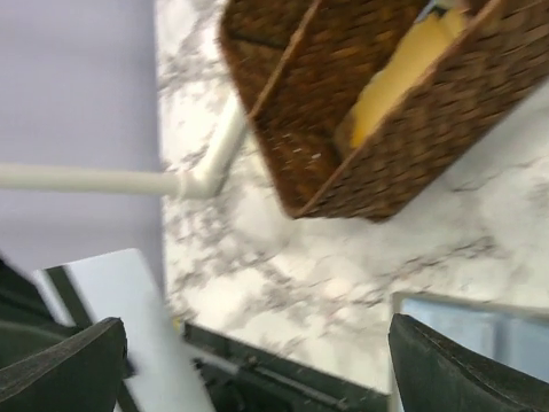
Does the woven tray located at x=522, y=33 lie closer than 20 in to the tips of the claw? Yes
